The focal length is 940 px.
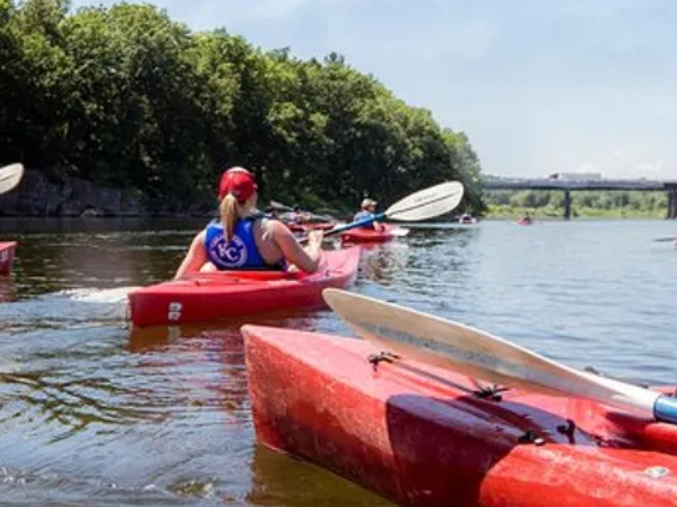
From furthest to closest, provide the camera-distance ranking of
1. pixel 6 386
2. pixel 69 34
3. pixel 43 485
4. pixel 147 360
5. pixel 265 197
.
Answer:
pixel 265 197, pixel 69 34, pixel 147 360, pixel 6 386, pixel 43 485

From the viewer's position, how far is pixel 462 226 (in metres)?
55.1

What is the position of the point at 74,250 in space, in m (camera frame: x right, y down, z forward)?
(-5.47, -0.05, 19.08)

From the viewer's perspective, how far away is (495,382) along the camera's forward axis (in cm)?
376

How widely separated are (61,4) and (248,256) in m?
49.2

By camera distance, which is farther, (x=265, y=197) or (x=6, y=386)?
(x=265, y=197)

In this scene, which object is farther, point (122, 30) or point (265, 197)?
point (265, 197)

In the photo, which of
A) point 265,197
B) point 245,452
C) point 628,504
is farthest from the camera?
point 265,197

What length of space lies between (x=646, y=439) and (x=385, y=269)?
45.1 feet

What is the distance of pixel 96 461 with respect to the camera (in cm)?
425

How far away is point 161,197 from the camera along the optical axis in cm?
5529

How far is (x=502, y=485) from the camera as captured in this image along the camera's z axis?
3188mm

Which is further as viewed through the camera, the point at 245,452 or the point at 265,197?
the point at 265,197

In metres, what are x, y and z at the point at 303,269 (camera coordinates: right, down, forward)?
(-0.35, 0.15, 9.24)

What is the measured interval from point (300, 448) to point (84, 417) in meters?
1.38

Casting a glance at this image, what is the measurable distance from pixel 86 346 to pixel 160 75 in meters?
50.9

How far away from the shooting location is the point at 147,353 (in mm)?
7048

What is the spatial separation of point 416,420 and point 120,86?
172 ft

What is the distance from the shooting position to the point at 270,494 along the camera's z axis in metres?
3.96

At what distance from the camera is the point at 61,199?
155 ft

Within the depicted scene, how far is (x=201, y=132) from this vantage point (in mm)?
60042

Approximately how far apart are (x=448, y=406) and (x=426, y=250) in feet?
68.4

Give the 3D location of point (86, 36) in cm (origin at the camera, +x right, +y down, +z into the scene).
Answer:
(-1436, -1245, 5236)
